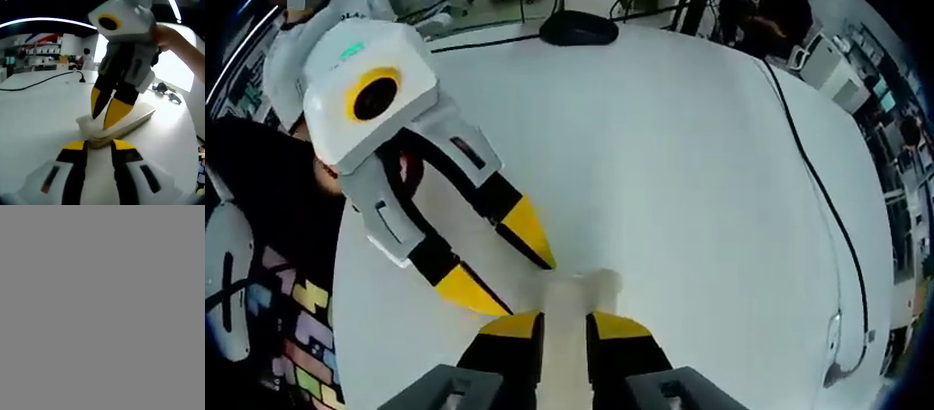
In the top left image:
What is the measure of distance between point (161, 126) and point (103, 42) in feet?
13.427

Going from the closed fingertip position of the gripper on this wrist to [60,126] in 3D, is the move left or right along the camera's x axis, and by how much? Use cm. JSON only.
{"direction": "left", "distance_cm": 7.3}

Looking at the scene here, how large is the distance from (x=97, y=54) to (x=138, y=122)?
4136 millimetres

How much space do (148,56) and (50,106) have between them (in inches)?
8.99

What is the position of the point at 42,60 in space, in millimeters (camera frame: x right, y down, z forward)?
(-1931, -1334, 2156)

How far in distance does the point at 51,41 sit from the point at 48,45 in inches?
12.79

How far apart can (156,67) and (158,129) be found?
2464 mm

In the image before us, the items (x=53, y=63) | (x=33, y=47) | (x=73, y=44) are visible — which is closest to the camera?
(x=53, y=63)

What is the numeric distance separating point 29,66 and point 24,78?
3062 mm

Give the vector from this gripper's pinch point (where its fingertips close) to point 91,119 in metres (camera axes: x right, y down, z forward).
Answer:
(-0.012, -0.021, 0.021)

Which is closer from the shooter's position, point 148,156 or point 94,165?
point 94,165

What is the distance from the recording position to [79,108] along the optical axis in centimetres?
22.7

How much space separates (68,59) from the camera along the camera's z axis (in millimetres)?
2545

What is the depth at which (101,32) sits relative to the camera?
0.317ft

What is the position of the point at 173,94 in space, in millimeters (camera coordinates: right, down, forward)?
(563, -60, 545)

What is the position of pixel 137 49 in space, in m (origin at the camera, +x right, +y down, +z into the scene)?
(0.043, -0.065, 0.090)

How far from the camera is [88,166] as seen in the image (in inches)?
3.70

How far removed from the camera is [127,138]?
6.10 inches

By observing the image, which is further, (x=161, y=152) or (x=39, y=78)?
(x=39, y=78)

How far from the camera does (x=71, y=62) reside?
2615mm

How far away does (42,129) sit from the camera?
5.11 inches

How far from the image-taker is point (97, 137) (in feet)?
0.374

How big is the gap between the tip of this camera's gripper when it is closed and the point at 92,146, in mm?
19

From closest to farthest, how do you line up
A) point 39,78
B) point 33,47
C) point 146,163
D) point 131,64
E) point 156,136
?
point 146,163 < point 131,64 < point 156,136 < point 39,78 < point 33,47

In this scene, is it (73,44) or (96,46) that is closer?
(96,46)

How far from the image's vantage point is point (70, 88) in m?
0.358

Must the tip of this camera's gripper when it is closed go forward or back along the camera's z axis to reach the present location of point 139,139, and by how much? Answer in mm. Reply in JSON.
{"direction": "forward", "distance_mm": 30}
